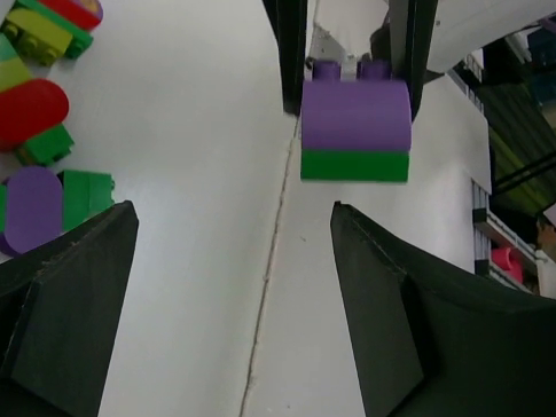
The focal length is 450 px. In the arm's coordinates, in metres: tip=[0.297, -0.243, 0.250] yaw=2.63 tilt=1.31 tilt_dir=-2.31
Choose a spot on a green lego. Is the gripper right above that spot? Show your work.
Green lego: at (320, 164)
Going straight down, the gripper lands at: (27, 276)
Error right in the picture ~ 0.007 m
Error up in the picture ~ 0.010 m
Picture right, in the arm's axes = (cos(yaw), sin(yaw)) = (cos(2.63), sin(2.63)) = (-0.872, 0.490)
Picture up, in the arm's axes = (-sin(yaw), cos(yaw)) = (-0.490, -0.872)
Move = error right * picture right + error up * picture up = 0.007 * (-0.872, 0.490) + 0.010 * (-0.490, -0.872) = (-0.011, -0.005) m
New position = tip + move = (0.297, -0.243) + (-0.011, -0.005) = (0.286, -0.248) m
Length of the move = sqrt((-0.011)**2 + (-0.005)**2) = 0.012 m
Lined up (within 0.02 m)? 0.012 < 0.02, so yes
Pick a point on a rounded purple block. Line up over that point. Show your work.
Rounded purple block: at (345, 115)
Going straight down, the gripper lands at: (27, 276)
Error right in the picture ~ 0.009 m
Error up in the picture ~ 0.023 m
Picture right, in the arm's axes = (cos(yaw), sin(yaw)) = (cos(2.63), sin(2.63)) = (-0.872, 0.490)
Picture up, in the arm's axes = (-sin(yaw), cos(yaw)) = (-0.490, -0.872)
Move = error right * picture right + error up * picture up = 0.009 * (-0.872, 0.490) + 0.023 * (-0.490, -0.872) = (-0.019, -0.016) m
New position = tip + move = (0.297, -0.243) + (-0.019, -0.016) = (0.278, -0.259) m
Length of the move = sqrt((-0.019)**2 + (-0.016)**2) = 0.025 m
Lined up to begin with (within 0.02 m)? 0.025 >= 0.02, so no
